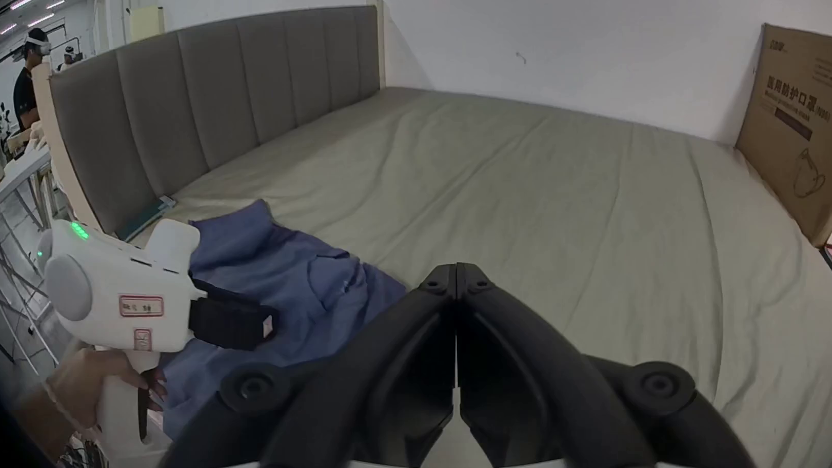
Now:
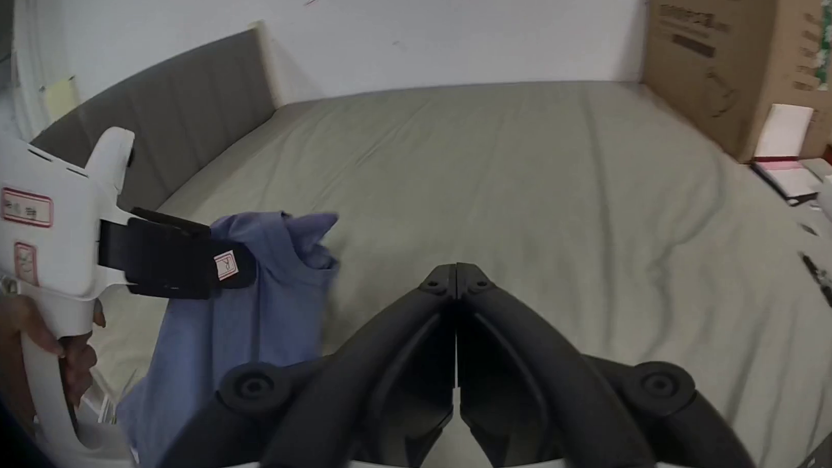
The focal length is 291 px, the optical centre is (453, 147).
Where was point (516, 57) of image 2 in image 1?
[631, 96]
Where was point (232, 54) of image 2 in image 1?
[351, 23]
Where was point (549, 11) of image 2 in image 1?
[670, 58]
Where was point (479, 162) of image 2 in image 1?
[605, 193]
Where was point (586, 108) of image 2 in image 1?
[692, 162]
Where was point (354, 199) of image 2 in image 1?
[484, 203]
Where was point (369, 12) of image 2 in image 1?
[498, 17]
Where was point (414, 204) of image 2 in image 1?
[548, 221]
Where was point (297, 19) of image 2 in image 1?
[422, 6]
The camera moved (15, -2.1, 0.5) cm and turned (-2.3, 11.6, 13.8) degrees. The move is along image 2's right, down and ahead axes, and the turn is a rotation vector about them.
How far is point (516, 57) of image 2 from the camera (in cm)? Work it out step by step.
Match in image 1: (631, 96)
Lens distortion: too large to triangulate
Depth ≈ 99.2 cm
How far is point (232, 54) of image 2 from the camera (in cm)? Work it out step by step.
Match in image 1: (351, 23)
Lens distortion: too large to triangulate
Depth ≈ 81.4 cm
